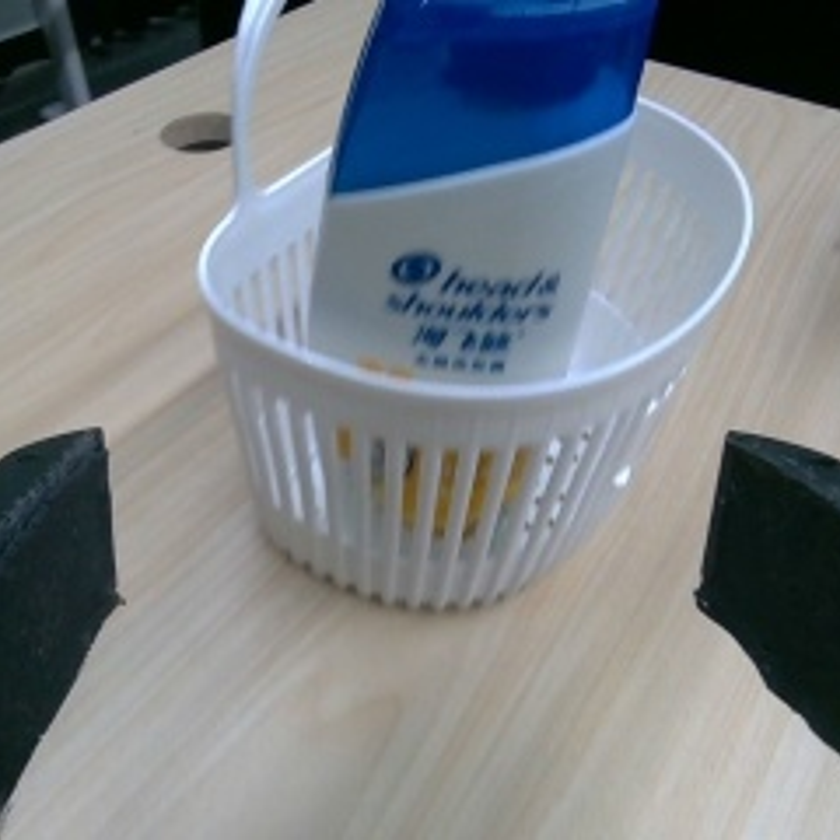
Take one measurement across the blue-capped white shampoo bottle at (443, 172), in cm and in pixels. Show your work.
True span ≈ 5.1 cm
Edges: (335, 152), (610, 203)
Span in the image = √((610 − 335)² + (203 − 152)²) = 280 px
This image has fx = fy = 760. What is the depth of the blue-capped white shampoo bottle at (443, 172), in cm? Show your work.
Depth = focal length × true span / span in the image = 760 × 5.1 / 280 = 13.8 cm
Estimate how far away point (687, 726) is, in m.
0.21
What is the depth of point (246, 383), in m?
0.18
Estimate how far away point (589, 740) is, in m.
0.20
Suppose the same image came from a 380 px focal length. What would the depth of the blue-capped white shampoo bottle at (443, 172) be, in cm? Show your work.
Depth = focal length × true span / span in the image = 380 × 5.1 / 280 = 6.9 cm
